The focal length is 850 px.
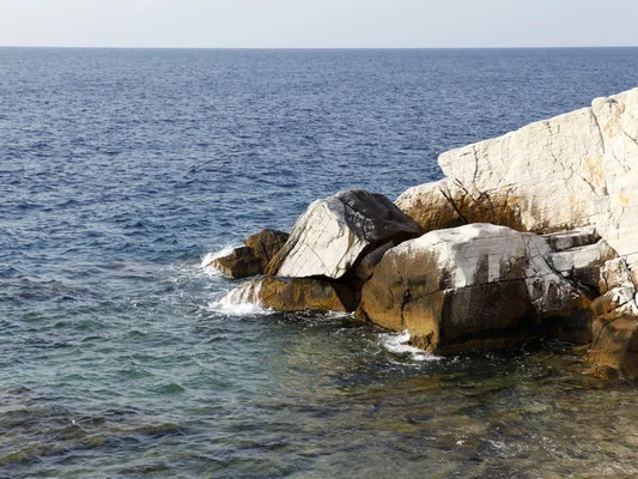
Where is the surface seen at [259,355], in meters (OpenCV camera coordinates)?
(-1.73, 3.33, 24.54)

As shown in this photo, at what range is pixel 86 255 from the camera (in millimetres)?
34002

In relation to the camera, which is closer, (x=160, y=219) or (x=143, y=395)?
(x=143, y=395)

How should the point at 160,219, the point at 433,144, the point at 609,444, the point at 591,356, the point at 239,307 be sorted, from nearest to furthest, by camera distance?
the point at 609,444 → the point at 591,356 → the point at 239,307 → the point at 160,219 → the point at 433,144

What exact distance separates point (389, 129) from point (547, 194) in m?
41.3

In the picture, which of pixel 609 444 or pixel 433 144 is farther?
pixel 433 144

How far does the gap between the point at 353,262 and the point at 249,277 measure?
6.11 metres

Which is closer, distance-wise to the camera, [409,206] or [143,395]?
[143,395]

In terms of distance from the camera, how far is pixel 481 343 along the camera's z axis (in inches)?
959

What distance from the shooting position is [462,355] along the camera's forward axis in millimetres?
24017

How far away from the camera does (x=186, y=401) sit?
21.4 meters

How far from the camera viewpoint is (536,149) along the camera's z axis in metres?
28.2

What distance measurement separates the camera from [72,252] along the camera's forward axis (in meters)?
34.4

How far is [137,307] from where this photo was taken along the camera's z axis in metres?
28.3

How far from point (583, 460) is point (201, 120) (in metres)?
64.6

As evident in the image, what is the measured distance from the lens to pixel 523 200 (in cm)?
2805

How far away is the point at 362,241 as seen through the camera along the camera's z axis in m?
26.9

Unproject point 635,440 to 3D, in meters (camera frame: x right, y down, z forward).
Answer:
(7.02, 4.45, 18.85)

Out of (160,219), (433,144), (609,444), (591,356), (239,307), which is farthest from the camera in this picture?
(433,144)

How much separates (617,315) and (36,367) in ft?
52.5

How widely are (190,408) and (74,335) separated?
6474 millimetres

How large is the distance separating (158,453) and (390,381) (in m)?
6.64

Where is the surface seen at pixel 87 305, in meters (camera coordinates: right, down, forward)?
(-7.65, 2.20, 28.17)
